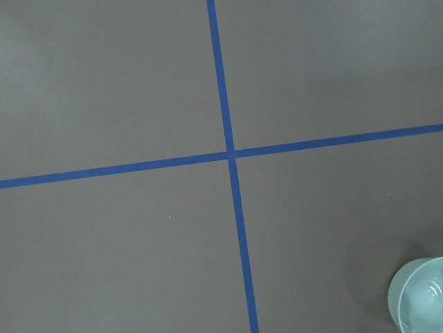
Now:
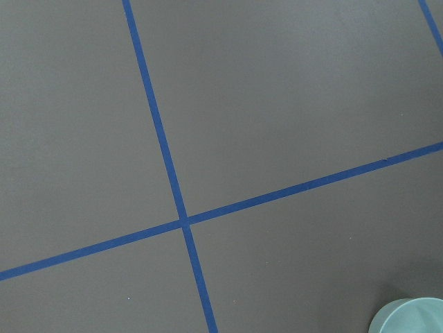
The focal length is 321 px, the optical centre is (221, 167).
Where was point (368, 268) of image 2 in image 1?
[400, 225]
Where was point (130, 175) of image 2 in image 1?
[185, 102]
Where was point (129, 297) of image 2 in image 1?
[170, 216]
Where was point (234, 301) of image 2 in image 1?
[268, 235]
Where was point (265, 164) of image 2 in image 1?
[317, 111]
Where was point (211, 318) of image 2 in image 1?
[244, 247]
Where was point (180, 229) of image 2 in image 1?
[226, 161]
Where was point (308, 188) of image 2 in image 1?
[355, 141]
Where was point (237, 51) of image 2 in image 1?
out of view
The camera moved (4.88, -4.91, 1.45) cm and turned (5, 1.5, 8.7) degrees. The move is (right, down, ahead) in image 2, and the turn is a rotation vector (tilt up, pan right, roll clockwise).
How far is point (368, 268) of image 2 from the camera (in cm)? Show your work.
In image 1: (400, 225)
Lens distortion: small
Corrected for the turn = (400, 225) rotated by (-5, -1.5, -8.7) degrees = (401, 226)
Disparity in y = 226 - 268 = -42 px
Pixels from centre = 226 - 167 = 59 px
Depth = (focal length * move down - pixels from centre * move ahead) / disparity = (321 * (-4.91) - 59 * 1.45) / (-42) = (-1576.11 - 85.55) / (-42) = -1661.66 / (-42) = 39.6 cm
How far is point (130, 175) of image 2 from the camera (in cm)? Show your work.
In image 1: (185, 102)
Lens distortion: small
Corrected for the turn = (185, 102) rotated by (-5, -1.5, -8.7) degrees = (170, 137)
Disparity in x = 170 - 130 = 40 px
Pixels from centre = 170 - 221 = -51 px
Depth = (focal length * move right - pixels from centre * move ahead) / disparity = (321 * 4.88 - (-51) * 1.45) / 40 = (1566.48 - (-73.95)) / 40 = 1640.43 / 40 = 41.0 cm
